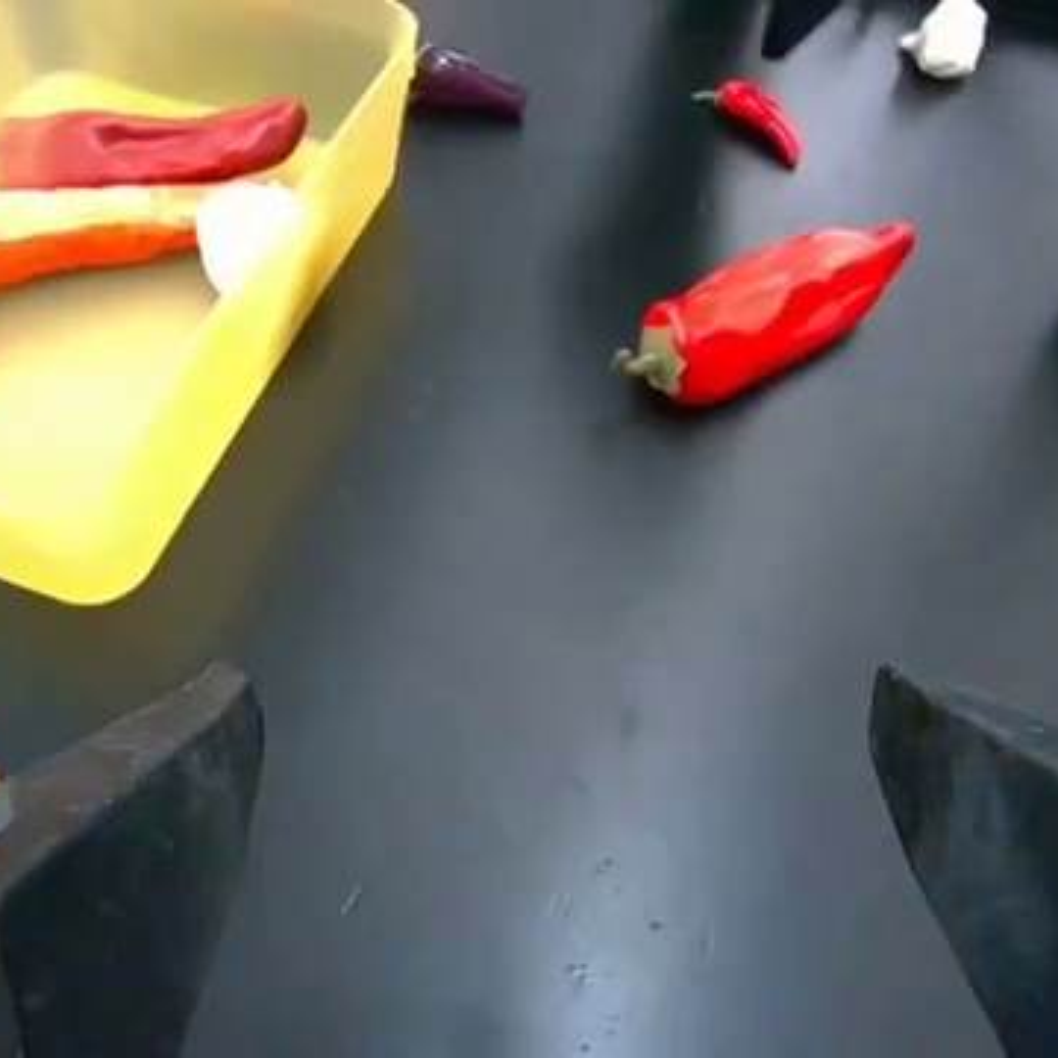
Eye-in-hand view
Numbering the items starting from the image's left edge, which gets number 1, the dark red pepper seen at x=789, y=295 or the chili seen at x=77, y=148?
the chili
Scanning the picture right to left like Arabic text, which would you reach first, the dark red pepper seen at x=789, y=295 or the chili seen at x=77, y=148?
the dark red pepper
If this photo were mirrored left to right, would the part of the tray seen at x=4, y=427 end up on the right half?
yes
